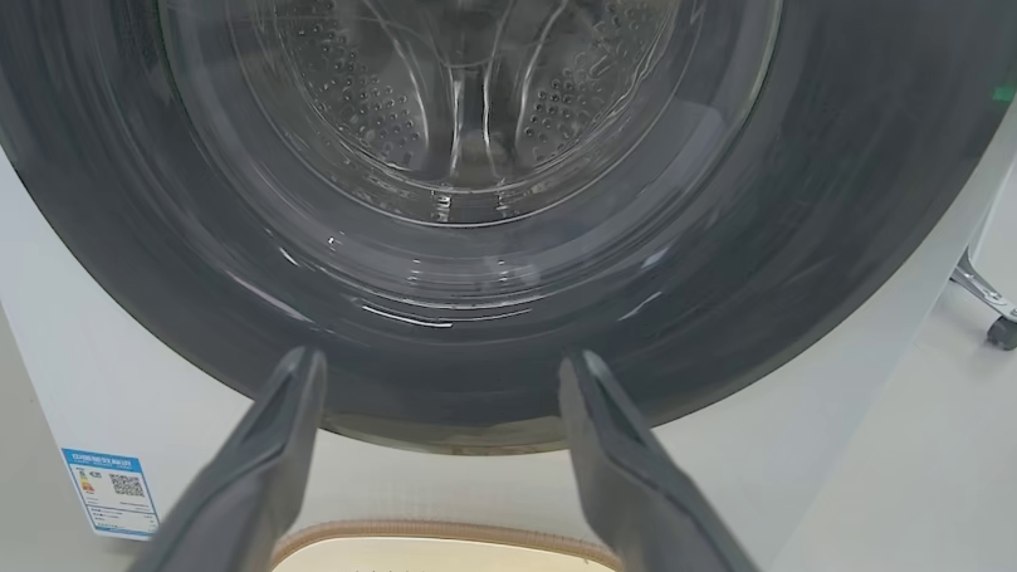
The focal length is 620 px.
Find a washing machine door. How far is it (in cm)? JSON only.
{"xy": [49, 154], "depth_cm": 31.3}
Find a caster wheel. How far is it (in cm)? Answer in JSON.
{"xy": [1008, 327], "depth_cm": 91.7}
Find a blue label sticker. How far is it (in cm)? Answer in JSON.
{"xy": [111, 490], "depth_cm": 50.1}
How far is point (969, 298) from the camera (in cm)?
100.6
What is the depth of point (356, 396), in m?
0.371
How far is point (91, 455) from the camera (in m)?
0.479
